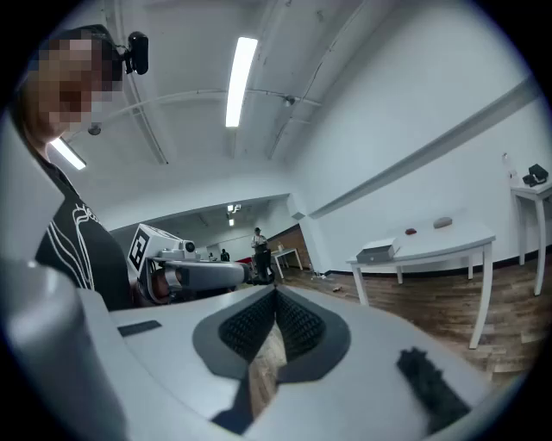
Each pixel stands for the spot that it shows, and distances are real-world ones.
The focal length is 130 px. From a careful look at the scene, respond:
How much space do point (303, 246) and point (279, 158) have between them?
2305 millimetres

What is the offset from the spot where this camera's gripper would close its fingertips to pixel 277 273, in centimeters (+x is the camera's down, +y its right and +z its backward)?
(154.5, 0.7, -356.8)

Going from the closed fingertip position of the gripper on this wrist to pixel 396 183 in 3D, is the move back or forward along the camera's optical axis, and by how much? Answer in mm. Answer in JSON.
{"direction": "forward", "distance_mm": 1123}

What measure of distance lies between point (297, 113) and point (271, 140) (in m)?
0.827

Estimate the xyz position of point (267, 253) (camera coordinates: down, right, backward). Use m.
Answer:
(0.679, -0.187, -2.519)

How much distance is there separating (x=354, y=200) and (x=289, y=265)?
3.164 m

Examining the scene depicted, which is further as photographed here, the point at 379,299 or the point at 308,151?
the point at 308,151

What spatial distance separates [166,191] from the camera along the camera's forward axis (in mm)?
1991

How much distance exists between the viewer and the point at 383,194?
1.417 meters

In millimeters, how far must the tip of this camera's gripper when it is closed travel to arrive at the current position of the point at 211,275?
69

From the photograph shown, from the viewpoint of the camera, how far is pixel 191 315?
5.2cm

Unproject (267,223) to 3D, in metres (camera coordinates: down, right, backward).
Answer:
(0.163, -0.367, -5.021)

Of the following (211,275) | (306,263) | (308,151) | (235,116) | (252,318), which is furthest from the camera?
(306,263)

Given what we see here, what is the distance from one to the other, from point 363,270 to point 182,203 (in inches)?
136.75

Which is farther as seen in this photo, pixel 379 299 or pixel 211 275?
pixel 379 299

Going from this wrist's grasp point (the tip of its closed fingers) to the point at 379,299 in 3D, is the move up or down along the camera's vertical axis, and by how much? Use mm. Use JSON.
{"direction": "down", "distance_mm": 928}

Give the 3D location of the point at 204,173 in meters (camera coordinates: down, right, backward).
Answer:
(-0.907, -1.431, -2.310)

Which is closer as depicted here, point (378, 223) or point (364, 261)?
point (364, 261)

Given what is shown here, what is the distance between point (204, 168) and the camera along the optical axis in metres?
2.330

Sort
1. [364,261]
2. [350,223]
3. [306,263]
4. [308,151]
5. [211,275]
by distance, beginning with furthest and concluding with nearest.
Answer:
[306,263]
[308,151]
[350,223]
[364,261]
[211,275]

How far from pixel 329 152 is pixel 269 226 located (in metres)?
3.545

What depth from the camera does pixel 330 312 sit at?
6.5 cm

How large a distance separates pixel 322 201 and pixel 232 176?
1813 millimetres

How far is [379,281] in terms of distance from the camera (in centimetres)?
155.9

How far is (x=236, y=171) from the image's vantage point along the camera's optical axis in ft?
8.315

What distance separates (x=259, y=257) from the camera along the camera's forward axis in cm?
238.1

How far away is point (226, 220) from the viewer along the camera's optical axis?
5420 millimetres
